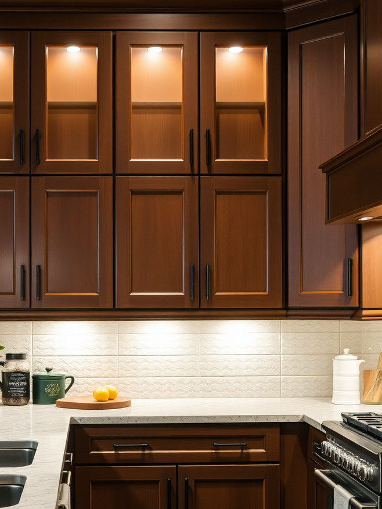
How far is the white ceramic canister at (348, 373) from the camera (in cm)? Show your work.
Opposite edges: (347, 348), (346, 405)
Actual size ≈ 27.9 cm
Size in the image = √((347 − 346)² + (405 − 348)²) = 57 px
Focal length ≈ 700 px
Depth = focal length × actual size ÷ size in the image = 700 × 27.9 ÷ 57 = 342.6 cm
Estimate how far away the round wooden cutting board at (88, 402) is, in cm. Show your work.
Opposite edges: (56, 402), (131, 401)
Actual size ≈ 35.9 cm
Size in the image = √((131 − 56)² + (402 − 401)²) = 75 px
Depth = focal length × actual size ÷ size in the image = 700 × 35.9 ÷ 75 = 335.1 cm
